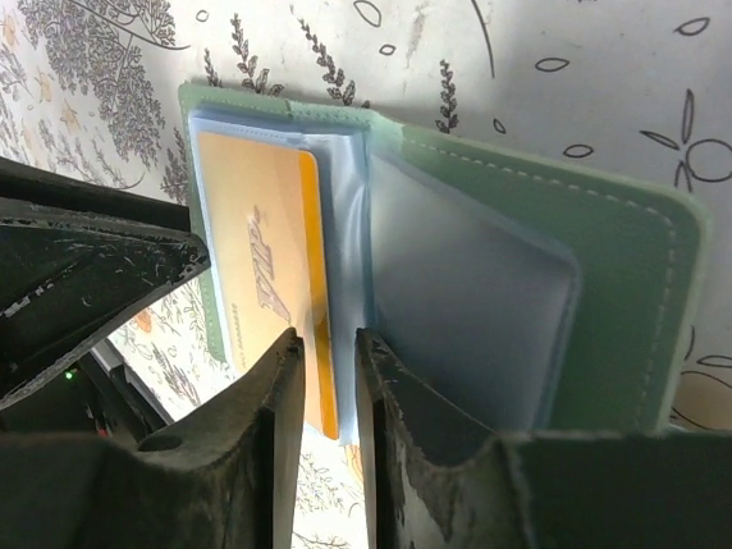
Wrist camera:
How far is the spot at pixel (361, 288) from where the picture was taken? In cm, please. about 14.2 cm
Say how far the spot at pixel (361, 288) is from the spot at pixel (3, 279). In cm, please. about 10.4 cm
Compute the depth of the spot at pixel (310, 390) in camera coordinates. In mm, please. about 162 mm
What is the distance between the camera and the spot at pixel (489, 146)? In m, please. about 0.108 m
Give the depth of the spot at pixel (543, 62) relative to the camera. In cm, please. about 9.7 cm
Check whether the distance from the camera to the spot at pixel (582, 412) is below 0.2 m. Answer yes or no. yes
